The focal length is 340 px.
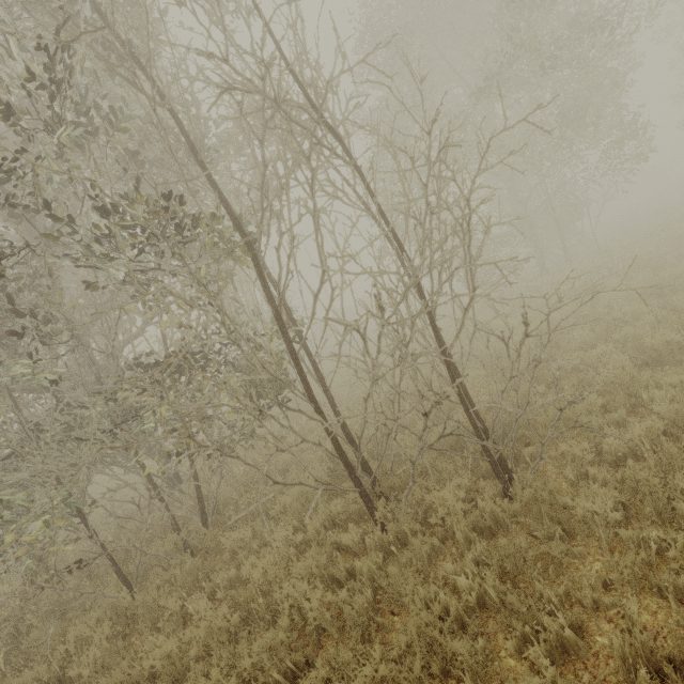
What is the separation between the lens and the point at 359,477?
201 inches

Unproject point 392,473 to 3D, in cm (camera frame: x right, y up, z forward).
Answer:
(86, -224, 579)

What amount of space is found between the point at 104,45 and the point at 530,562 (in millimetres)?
9444

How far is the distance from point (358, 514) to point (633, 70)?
23.5 metres

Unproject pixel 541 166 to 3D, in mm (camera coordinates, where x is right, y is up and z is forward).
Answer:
(9034, 7968, 15500)

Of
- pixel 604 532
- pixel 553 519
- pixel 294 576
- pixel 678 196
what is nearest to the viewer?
pixel 604 532

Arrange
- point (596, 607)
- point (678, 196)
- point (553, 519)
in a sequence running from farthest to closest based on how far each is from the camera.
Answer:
point (678, 196), point (553, 519), point (596, 607)

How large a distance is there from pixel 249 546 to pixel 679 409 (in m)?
6.61

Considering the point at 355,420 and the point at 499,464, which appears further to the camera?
the point at 355,420

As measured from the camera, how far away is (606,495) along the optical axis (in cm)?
386

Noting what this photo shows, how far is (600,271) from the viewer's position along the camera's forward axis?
1277 cm

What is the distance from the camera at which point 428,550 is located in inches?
163

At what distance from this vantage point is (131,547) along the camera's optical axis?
5.96m

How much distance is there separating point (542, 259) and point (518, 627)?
17639 mm

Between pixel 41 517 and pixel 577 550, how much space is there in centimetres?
714

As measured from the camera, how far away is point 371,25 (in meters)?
13.9

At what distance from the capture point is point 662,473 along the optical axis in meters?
3.64

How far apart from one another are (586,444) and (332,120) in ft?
18.1

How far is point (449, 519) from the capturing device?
4.57m

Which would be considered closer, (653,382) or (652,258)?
(653,382)

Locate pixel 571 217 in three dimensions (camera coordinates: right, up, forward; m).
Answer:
(11.60, 6.30, 17.31)

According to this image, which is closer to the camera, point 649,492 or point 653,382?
point 649,492

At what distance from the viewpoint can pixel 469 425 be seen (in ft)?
22.4
